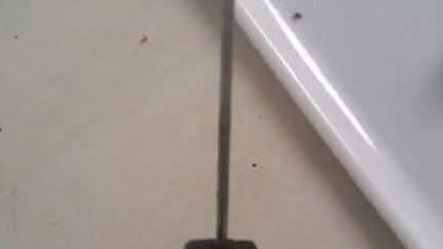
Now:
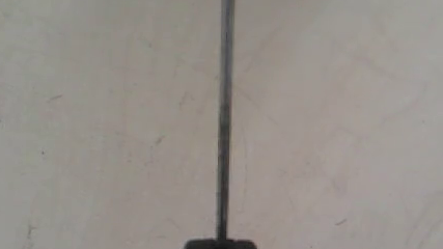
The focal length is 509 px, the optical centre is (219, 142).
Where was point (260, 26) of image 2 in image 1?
[208, 227]
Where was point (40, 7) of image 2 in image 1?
[64, 163]
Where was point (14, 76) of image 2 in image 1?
[32, 199]
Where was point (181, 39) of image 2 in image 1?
[151, 216]
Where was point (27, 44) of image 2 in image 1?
[48, 182]
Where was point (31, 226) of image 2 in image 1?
out of view
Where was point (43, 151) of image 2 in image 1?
out of view
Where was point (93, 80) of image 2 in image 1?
[84, 221]
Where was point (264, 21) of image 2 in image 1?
[211, 225]
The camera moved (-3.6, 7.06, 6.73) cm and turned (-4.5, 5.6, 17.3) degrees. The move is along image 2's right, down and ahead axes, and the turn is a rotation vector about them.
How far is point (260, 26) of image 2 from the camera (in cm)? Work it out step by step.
In image 1: (208, 227)
Lens distortion: small
Without the rotation = (208, 227) rotated by (4.5, -5.6, -17.3) degrees = (179, 194)
Shift in y = 194 - 26 = 168 px
Pixels from centre = 194 - 142 = 52 px
Depth = (focal length · move down - pixels from centre · move ahead) / shift = (509 · 7.06 - 52 · 6.73) / 168 = (3593.54 - 349.96) / 168 = 3243.58 / 168 = 19.3 cm
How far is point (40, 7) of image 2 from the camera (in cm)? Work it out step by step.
In image 1: (64, 163)
Lens distortion: small
Without the rotation = (64, 163) rotated by (4.5, -5.6, -17.3) degrees = (17, 178)
Shift in y = 178 - 7 = 171 px
Pixels from centre = 178 - 142 = 36 px
Depth = (focal length · move down - pixels from centre · move ahead) / shift = (509 · 7.06 - 36 · 6.73) / 171 = (3593.54 - 242.28) / 171 = 3351.26 / 171 = 19.6 cm
